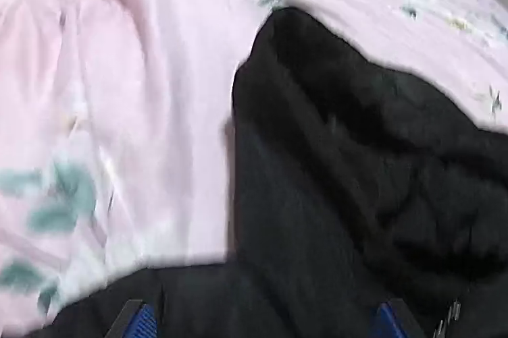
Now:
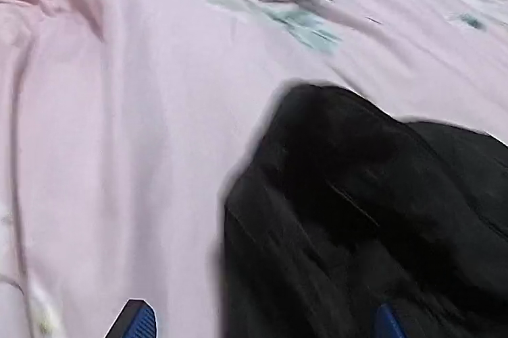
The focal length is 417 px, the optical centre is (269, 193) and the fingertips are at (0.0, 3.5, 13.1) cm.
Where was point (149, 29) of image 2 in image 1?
out of view
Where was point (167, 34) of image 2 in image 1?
[184, 3]
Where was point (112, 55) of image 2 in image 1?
[145, 14]
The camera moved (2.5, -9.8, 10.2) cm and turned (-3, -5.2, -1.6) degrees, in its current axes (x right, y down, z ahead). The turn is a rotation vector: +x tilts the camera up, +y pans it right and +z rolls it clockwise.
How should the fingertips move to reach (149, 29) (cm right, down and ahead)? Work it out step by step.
Match in image 1: out of view, so can't triangulate
Depth by eye ≈ 26.0 cm
Right of the camera ≈ -8.2 cm
Down from the camera ≈ -11.2 cm
Offset = (right, down, depth) - fingertips = (-8.2, -11.2, 26.0) - (0.0, 3.5, 13.1) = (-8.2, -14.7, 12.9) cm
Between the fingers? no
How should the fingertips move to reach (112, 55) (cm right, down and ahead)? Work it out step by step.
Match in image 1: (145, 14)
Lens distortion: significant, but it mostly cancels in the depth
Without the rotation = (145, 14) rotated by (3, 5.2, 1.6) degrees = (188, -11)
Parallax in x = 188 - 112 = 76 px
Pixels from centre = 188 - 269 = -81 px
Depth = (focal length × move right - pixels from centre × move ahead) / parallax = (417 × 2.5 - (-81) × 10.2) / 76 = (1042.5 - (-826.2)) / 76 = 1868.7 / 76 = 24.6 cm
Right of the camera ≈ -10.2 cm
Down from the camera ≈ -8.9 cm
Offset = (right, down, depth) - fingertips = (-10.2, -8.9, 24.6) - (0.0, 3.5, 13.1) = (-10.2, -12.4, 11.5) cm
Between the fingers? no
